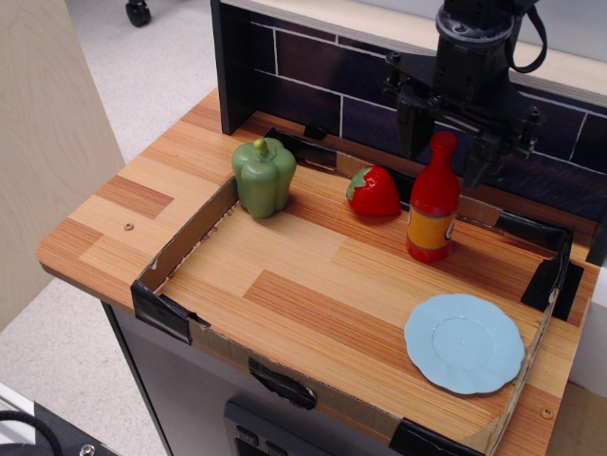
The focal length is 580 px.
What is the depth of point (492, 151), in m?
0.34
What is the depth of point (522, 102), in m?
0.33
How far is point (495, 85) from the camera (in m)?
0.34
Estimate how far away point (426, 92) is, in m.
0.36
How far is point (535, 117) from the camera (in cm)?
32.1
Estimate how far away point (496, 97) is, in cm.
33.2
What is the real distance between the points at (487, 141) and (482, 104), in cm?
2.1
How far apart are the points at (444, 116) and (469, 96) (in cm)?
3.3
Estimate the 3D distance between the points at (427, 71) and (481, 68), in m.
0.05
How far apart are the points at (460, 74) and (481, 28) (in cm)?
3.4
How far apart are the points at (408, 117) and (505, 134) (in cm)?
6.2
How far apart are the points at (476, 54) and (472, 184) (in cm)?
9.5
